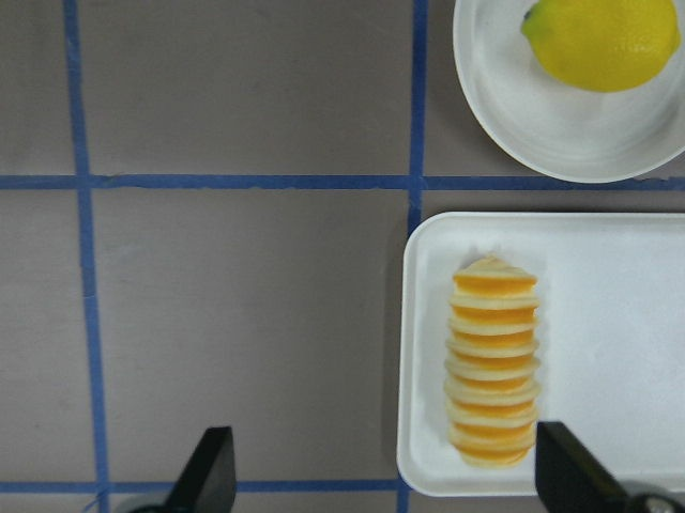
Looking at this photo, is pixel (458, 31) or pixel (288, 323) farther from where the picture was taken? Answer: pixel (288, 323)
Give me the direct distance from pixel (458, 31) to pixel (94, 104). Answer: 25.5 cm
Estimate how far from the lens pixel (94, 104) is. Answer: 34.7 cm
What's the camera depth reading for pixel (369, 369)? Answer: 38.4 cm
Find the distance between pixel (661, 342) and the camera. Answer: 38.4 cm
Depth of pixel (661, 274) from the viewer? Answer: 37.5 cm
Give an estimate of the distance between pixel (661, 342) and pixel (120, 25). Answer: 46.3 cm
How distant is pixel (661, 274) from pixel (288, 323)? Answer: 28.7 cm
